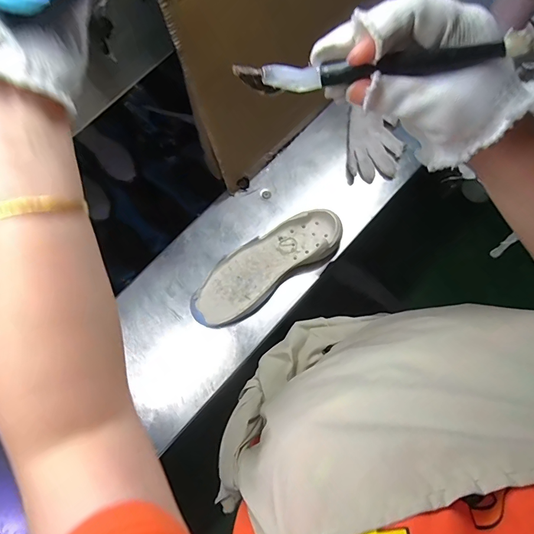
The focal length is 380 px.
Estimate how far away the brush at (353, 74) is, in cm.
23.1
